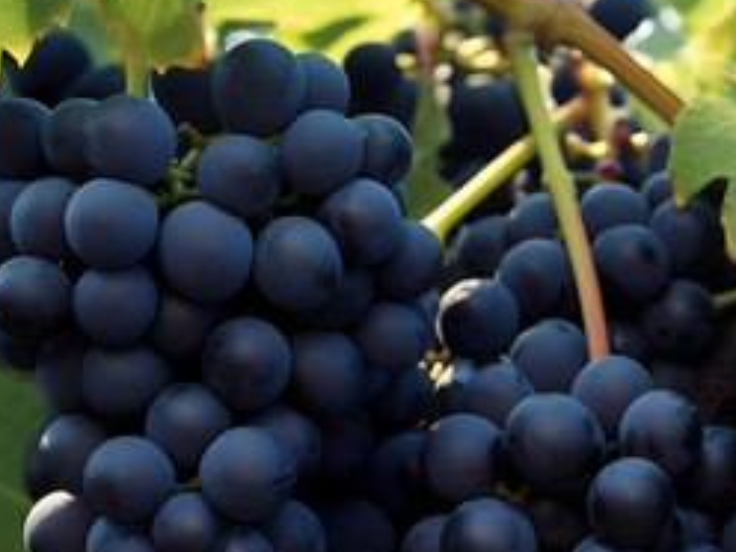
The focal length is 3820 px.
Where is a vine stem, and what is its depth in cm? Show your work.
Location: (559, 191)
Edges: (514, 31), (606, 354)
Span in the image = sqrt((606 - 514)^2 + (354 - 31)^2) = 336 px
Actual span ≈ 6.4 cm
Depth = focal length * actual span / span in the image = 3820 * 6.4 / 336 = 72.8 cm
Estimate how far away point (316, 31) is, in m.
0.844
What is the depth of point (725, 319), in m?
0.739
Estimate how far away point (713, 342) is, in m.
0.733
